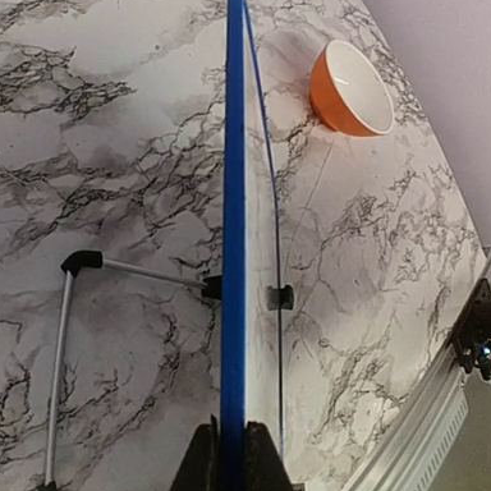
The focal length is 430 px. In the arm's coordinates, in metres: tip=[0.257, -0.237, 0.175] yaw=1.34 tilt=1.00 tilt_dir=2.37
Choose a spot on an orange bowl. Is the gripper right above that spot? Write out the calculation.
Orange bowl: pixel (349, 111)
Going straight down, the gripper lands at: (49, 399)
Gap right in the image ≈ 0.237 m
Gap up in the image ≈ 0.257 m
Image right, in the arm's axes = (cos(yaw), sin(yaw)) = (cos(1.34), sin(1.34)) = (0.229, 0.973)
Image up, in the arm's axes = (-sin(yaw), cos(yaw)) = (-0.973, 0.229)
Move = gap right × image right + gap up × image up = 0.237 × (0.229, 0.973) + 0.257 × (-0.973, 0.229) = (-0.196, 0.289) m
New position = tip + move = (0.257, -0.237) + (-0.196, 0.289) = (0.061, 0.052) m
Distance to move = √((-0.196)² + 0.289²) = 0.349 m
Lined up (within 0.02 m)? 0.349 ≥ 0.02, so no
